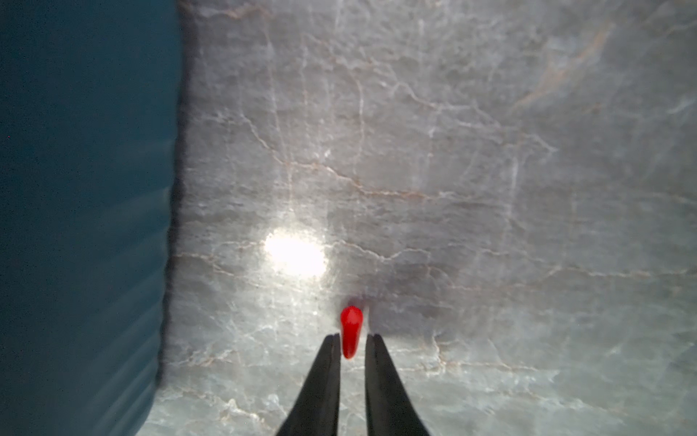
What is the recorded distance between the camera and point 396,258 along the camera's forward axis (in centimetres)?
9.1

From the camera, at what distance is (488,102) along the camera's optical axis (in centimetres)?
7.2

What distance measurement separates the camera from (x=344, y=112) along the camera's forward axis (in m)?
0.078

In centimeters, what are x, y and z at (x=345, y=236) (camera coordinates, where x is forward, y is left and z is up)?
(9.1, 0.1, -0.8)

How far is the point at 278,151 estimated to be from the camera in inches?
3.34

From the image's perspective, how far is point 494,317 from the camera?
93 millimetres

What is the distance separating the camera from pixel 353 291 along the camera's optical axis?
0.097 meters

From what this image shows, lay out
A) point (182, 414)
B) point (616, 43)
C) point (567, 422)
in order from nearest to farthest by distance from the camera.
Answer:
point (616, 43), point (567, 422), point (182, 414)

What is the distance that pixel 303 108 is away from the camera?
79 mm

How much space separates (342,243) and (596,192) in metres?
0.082

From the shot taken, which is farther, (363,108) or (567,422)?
(567,422)

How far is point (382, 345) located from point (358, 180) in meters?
0.056

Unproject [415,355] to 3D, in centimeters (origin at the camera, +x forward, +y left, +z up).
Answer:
(10.3, -2.8, -5.6)

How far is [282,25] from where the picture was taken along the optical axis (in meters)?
0.073

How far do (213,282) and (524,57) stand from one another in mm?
132

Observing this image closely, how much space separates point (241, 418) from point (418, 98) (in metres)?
0.167

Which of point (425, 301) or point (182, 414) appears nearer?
point (425, 301)

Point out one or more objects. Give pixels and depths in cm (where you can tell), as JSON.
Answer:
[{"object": "grey tabletop", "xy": [453, 150], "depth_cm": 7.7}, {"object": "storage box", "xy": [86, 188]}]
